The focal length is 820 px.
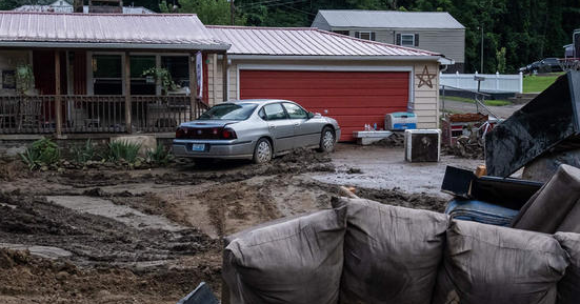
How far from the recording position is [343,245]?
3781mm

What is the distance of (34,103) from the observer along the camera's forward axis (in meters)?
18.6

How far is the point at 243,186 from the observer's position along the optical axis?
45.8ft

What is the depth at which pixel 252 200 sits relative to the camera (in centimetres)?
1283

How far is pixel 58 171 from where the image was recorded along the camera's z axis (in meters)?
16.6

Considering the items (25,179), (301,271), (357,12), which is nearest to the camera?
(301,271)

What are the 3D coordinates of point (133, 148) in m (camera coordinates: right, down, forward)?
(-3.37, -0.07, 17.90)

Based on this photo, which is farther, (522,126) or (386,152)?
(386,152)

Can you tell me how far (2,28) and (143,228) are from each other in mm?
10934

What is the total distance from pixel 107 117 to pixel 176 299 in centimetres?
1257

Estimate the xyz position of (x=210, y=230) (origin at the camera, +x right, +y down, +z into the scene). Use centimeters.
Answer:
(-105, 104, 1093)

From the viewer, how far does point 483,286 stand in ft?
12.2

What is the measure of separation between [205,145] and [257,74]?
5.69 m

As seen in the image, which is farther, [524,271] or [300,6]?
[300,6]

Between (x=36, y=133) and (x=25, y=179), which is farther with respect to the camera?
(x=36, y=133)

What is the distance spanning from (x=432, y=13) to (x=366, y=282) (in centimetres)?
4876

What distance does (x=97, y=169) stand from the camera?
1691cm

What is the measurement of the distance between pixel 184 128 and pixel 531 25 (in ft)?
182

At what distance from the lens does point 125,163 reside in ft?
57.2

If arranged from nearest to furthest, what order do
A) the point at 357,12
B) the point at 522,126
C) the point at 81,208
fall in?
the point at 522,126
the point at 81,208
the point at 357,12

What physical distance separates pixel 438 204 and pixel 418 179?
3.01 m

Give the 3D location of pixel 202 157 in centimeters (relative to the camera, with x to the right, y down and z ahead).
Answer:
(-175, 11, 1665)

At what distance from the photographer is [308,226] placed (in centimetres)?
372
